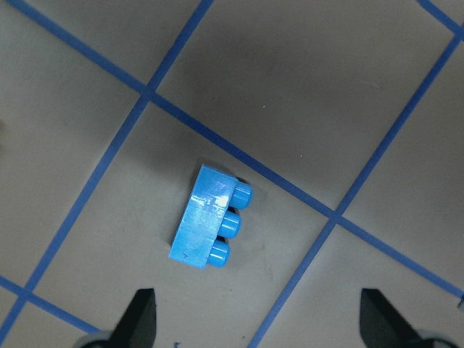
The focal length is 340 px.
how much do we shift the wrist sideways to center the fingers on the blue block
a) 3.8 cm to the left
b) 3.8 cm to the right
a) 3.8 cm to the left
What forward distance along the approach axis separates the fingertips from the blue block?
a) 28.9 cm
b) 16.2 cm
b) 16.2 cm
